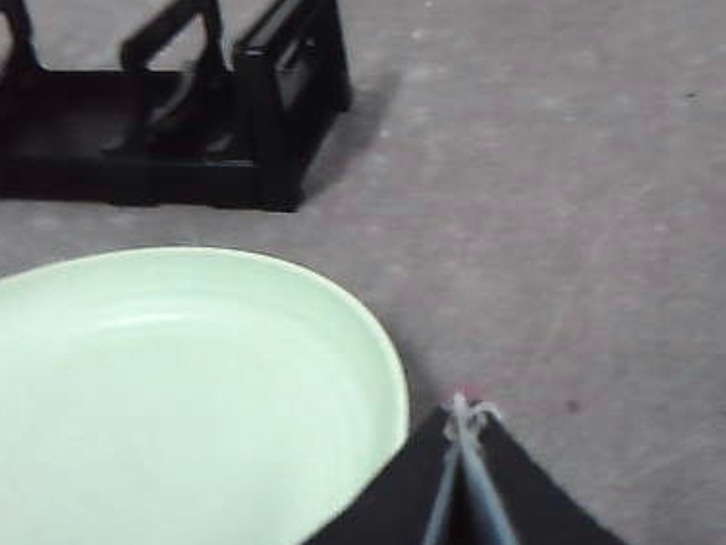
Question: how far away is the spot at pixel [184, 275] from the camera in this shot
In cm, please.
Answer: About 36.4 cm

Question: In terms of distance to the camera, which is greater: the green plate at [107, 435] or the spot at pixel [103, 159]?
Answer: The spot at pixel [103, 159]

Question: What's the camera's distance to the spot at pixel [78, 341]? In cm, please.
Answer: About 35.3 cm

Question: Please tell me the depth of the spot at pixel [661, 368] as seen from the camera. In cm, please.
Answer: About 29.8 cm

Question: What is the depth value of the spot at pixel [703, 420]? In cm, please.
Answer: About 27.6 cm

